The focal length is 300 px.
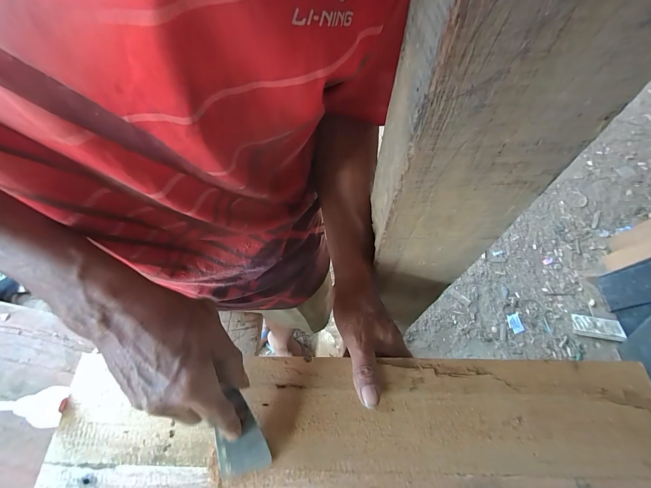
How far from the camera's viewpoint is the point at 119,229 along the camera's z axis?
257mm

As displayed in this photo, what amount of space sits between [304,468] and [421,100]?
323mm

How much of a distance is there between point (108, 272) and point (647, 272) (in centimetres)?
156.1

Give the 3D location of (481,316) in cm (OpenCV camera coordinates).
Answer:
(62.1, 28.8, 120.0)

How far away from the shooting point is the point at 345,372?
0.32 meters

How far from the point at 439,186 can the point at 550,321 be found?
130.4cm

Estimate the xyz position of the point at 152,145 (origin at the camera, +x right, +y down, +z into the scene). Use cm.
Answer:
(-11.1, -6.4, 19.4)

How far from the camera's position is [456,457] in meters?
0.29

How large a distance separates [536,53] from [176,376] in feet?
0.94

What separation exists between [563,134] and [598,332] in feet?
4.67

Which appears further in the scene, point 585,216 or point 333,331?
point 585,216

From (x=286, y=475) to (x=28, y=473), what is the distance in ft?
0.86

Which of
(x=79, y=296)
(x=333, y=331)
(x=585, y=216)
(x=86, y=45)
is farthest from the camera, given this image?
(x=585, y=216)

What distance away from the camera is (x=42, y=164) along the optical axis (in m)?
0.20

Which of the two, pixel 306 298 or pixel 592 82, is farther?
pixel 306 298

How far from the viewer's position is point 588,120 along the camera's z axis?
6.90 inches

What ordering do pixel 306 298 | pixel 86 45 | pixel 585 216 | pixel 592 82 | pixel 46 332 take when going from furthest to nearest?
pixel 585 216 > pixel 306 298 > pixel 46 332 > pixel 592 82 > pixel 86 45

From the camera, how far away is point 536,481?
11.08 inches

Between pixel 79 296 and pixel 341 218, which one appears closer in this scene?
pixel 79 296

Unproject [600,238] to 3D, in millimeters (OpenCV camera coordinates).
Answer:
(1205, -24, 1317)

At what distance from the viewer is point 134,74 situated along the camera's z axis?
0.481 feet

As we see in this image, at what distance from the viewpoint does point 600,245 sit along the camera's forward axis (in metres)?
1.29

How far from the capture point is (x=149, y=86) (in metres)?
0.15
